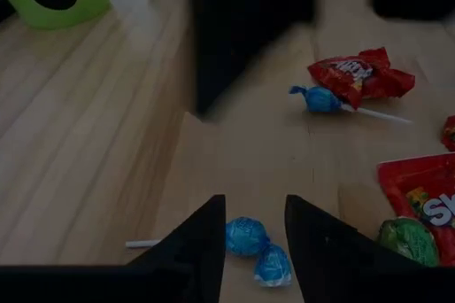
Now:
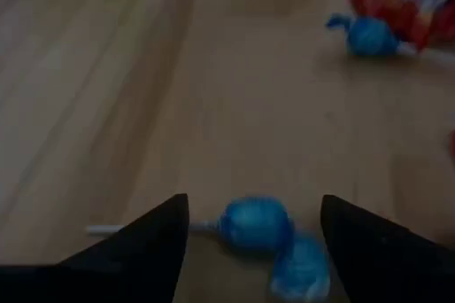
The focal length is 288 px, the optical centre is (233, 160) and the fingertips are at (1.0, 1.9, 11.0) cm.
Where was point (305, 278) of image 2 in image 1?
[275, 275]
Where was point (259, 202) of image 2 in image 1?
[245, 222]
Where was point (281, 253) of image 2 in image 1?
[260, 258]
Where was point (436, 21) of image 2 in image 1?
[366, 87]
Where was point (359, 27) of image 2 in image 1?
[312, 94]
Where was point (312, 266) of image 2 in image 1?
[279, 267]
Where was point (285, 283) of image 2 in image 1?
[262, 279]
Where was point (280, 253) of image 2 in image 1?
[259, 258]
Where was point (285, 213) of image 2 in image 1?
[264, 230]
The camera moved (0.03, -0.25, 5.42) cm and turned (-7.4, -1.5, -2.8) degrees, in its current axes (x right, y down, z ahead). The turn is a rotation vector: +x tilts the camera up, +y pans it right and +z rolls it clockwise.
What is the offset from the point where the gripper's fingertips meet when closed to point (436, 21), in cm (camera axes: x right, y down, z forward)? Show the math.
Match in image 1: (366, 87)
Lens distortion: small
Corrected for the turn = (366, 87) rotated by (7.4, 1.5, 2.8) degrees = (386, 52)
Shift in x = 386 − 436 = -50 px
Pixels from centre = 386 − 233 = 153 px
Depth = (focal length × move right − pixels from centre × move ahead) ÷ shift = (288 × 0.03 − 153 × 5.42) ÷ (-50) = (8.64 − 829.26) ÷ (-50) = -820.62 ÷ (-50) = 16.4 cm
Right of the camera ≈ 11.8 cm
Down from the camera ≈ -8.0 cm
Offset = (right, down, depth) − fingertips = (11.8, -8.0, 16.4) − (1.0, 1.9, 11.0) = (10.8, -9.9, 5.4) cm
Between the fingers? no
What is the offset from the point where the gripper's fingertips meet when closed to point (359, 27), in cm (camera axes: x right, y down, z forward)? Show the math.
Match in image 1: (312, 94)
Lens distortion: small
Corrected for the turn = (312, 94) rotated by (7.4, 1.5, 2.8) degrees = (328, 57)
Shift in x = 328 − 359 = -31 px
Pixels from centre = 328 − 233 = 95 px
Depth = (focal length × move right − pixels from centre × move ahead) ÷ shift = (288 × 0.03 − 95 × 5.42) ÷ (-31) = (8.64 − 514.9) ÷ (-31) = -506.26 ÷ (-31) = 16.3 cm
Right of the camera ≈ 7.3 cm
Down from the camera ≈ -7.6 cm
Offset = (right, down, depth) − fingertips = (7.3, -7.6, 16.3) − (1.0, 1.9, 11.0) = (6.3, -9.5, 5.3) cm
Between the fingers? no
